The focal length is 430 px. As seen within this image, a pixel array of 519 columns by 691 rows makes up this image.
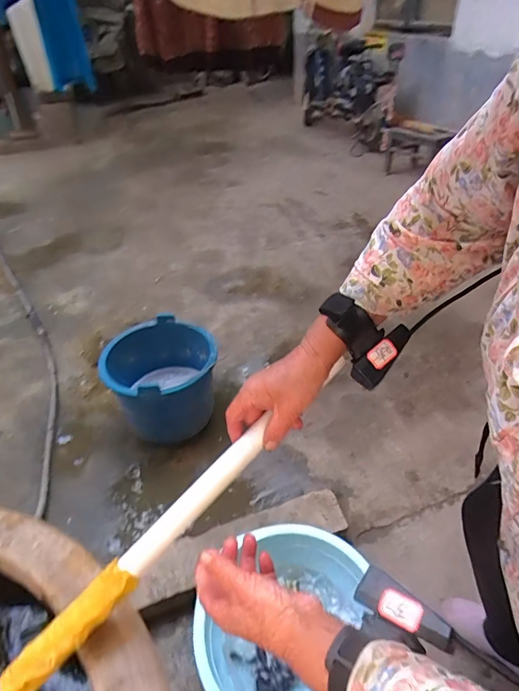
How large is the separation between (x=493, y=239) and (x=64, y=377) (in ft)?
5.354

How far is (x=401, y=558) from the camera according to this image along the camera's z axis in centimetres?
104.8

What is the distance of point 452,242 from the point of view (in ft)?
1.259

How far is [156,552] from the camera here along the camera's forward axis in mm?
415

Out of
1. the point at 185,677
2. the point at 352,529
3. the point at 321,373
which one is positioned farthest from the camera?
the point at 352,529

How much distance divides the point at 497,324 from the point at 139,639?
1.423 ft

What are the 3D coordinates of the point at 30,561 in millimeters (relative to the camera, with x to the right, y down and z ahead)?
(-258, 243, 481)

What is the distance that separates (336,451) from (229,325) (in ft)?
2.661

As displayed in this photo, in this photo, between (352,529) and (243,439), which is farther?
(352,529)

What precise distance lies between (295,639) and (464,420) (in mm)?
1259

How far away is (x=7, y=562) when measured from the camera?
1.609 ft

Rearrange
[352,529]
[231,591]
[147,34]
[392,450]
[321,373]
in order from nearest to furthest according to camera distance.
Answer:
[231,591]
[321,373]
[352,529]
[392,450]
[147,34]

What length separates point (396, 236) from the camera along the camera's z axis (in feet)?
1.317

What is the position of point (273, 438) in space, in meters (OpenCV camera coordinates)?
(0.014, 0.094, 0.432)

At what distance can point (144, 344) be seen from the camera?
1.414 metres

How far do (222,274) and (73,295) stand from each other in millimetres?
779

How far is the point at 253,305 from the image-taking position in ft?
6.528

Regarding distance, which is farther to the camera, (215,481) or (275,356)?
(275,356)

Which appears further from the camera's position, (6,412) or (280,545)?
(6,412)

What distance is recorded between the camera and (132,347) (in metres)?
1.381

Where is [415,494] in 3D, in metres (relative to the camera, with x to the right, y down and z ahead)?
(0.432, 0.410, 1.180)

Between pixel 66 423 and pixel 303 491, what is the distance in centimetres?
80.9

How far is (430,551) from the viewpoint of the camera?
104.7 centimetres
